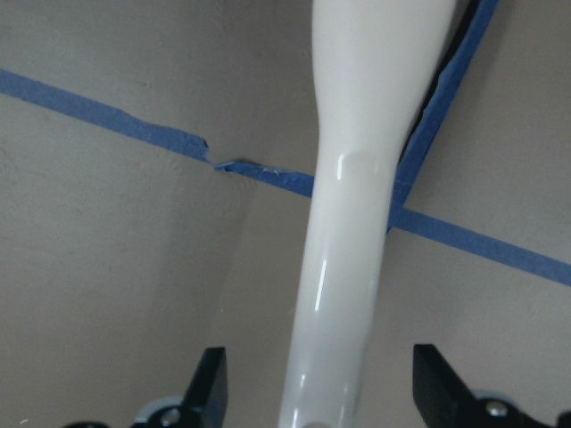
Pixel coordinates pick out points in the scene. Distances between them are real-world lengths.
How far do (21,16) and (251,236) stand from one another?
0.422 ft

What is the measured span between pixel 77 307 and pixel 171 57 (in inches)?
5.31

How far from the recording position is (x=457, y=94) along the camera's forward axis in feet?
0.532

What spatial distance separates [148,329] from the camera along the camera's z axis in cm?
21.5

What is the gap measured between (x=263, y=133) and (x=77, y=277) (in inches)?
4.70

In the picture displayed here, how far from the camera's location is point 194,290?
0.204 m

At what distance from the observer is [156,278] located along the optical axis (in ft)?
0.666

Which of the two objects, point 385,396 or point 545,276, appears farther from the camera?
point 385,396

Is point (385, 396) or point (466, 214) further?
point (385, 396)

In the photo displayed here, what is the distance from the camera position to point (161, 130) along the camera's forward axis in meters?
0.176

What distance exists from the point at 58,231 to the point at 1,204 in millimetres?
28

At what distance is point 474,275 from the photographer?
19.1 cm

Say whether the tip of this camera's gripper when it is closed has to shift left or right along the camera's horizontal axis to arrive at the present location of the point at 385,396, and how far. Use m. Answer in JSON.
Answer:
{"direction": "right", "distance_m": 0.041}

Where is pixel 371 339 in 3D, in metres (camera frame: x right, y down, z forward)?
(0.043, 0.062, 0.208)

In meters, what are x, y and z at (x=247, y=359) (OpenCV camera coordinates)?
(-0.021, 0.076, 0.218)

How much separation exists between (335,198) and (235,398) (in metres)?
0.159

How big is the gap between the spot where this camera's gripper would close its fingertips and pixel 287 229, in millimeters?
60

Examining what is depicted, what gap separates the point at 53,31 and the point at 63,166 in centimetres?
5.6

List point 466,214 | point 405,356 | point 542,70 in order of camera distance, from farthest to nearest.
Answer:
point 405,356 → point 466,214 → point 542,70

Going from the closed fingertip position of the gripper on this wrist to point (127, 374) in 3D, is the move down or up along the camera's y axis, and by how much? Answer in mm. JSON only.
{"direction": "down", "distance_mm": 30}

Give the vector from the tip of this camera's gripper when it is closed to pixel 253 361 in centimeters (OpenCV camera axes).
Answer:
(-2.9, 1.9, 5.8)

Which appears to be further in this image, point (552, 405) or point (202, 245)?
point (552, 405)

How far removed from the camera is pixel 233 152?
178 millimetres

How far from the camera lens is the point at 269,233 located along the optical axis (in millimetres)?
190

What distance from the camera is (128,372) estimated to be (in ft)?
0.742

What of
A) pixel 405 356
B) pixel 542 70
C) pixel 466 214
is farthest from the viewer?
pixel 405 356

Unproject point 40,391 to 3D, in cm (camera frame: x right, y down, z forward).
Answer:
(-14.1, 10.1, 23.6)
